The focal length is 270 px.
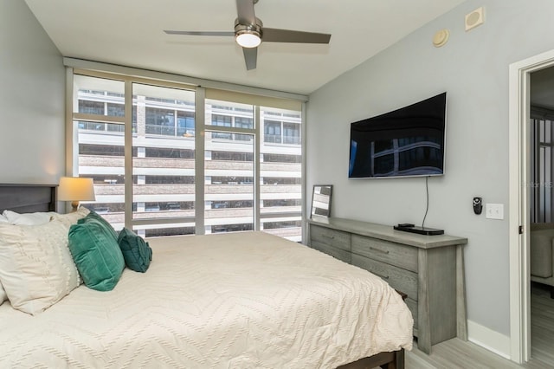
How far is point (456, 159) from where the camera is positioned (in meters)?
2.30

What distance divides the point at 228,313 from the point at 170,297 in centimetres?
31

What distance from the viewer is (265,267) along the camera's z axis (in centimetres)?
174

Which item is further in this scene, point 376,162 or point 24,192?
point 376,162

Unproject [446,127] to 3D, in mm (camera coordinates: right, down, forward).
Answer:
(1464, -490, 2355)

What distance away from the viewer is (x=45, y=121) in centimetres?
267

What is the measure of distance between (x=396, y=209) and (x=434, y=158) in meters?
0.70

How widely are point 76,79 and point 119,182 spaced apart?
136 centimetres

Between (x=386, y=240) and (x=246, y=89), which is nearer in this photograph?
(x=386, y=240)

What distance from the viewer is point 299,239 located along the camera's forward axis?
462cm

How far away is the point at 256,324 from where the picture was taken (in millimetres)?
1197

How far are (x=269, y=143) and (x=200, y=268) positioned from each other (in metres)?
3.00

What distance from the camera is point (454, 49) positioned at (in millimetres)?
2324

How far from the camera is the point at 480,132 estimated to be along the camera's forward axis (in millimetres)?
2135

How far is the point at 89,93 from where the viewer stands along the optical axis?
3.47 metres

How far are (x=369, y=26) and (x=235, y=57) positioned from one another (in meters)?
1.51

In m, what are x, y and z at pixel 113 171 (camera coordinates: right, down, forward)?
(-2.11, -0.17, 3.53)

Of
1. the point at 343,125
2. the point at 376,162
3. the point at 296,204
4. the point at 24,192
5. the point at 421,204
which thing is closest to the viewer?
the point at 24,192

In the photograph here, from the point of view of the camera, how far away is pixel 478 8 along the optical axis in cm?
215

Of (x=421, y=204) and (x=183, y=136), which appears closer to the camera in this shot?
(x=421, y=204)

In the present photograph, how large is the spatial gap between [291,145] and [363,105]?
4.99ft

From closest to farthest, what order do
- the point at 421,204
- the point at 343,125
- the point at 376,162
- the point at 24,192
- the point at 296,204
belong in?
the point at 24,192 → the point at 421,204 → the point at 376,162 → the point at 343,125 → the point at 296,204

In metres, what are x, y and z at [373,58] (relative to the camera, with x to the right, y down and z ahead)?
(1.13, -1.47, 3.18)
